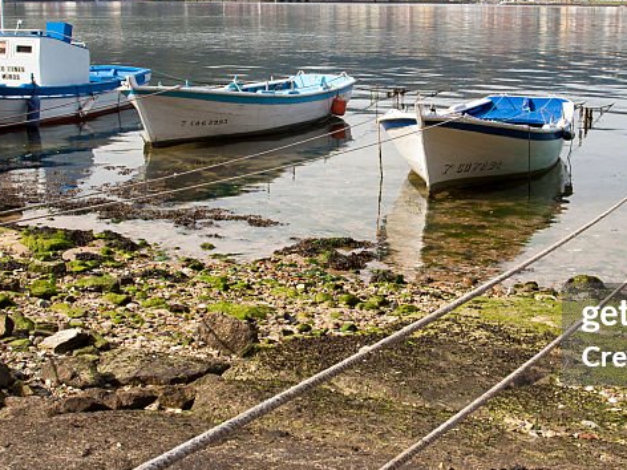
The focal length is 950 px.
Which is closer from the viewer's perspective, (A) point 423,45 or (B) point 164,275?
(B) point 164,275

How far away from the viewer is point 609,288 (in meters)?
10.9

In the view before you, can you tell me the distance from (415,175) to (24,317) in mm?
9705

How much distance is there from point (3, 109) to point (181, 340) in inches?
638

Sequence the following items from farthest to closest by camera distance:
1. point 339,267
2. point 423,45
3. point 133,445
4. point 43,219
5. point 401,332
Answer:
1. point 423,45
2. point 43,219
3. point 339,267
4. point 133,445
5. point 401,332

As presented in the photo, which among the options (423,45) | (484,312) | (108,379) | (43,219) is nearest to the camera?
(108,379)

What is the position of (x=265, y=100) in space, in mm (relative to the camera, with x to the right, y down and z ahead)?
(-1113, -3157, 22460)

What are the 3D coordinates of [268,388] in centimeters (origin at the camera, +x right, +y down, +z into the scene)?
(-32, 113, 720)

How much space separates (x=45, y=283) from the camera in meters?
10.6

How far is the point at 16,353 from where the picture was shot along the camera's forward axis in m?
8.40

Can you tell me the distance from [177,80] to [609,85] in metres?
15.9

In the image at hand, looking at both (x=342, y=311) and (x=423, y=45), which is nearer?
(x=342, y=311)

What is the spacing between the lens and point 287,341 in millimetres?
8621

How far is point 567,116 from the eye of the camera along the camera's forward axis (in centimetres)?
1978

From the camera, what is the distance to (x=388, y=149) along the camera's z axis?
21.3m

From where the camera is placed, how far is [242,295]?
1046 centimetres

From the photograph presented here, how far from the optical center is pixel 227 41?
64.6 metres

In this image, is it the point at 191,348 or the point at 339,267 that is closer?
the point at 191,348

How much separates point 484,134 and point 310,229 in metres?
4.05

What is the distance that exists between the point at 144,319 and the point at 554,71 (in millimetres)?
35467

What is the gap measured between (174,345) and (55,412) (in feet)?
6.61

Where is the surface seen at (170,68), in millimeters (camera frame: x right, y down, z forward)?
(-6391, -7564, 43910)

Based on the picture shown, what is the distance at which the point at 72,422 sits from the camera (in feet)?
21.0
